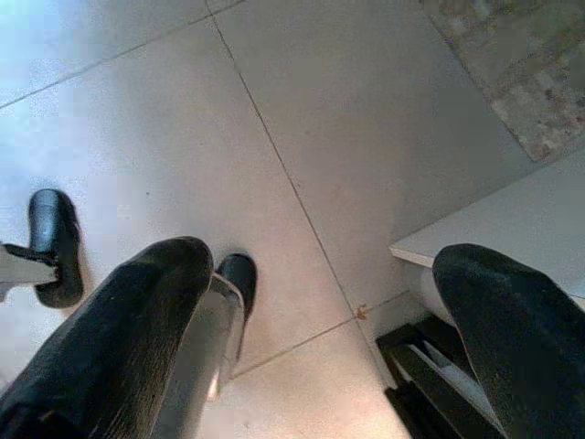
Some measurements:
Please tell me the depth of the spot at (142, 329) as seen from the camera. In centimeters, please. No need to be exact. 6 cm
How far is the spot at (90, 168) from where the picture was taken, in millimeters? 595 mm
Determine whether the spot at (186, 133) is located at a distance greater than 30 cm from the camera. yes
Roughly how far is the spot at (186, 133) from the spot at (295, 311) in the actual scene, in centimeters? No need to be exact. 34 cm
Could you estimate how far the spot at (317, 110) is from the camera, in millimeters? 607 mm
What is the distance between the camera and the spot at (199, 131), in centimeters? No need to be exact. 60 cm
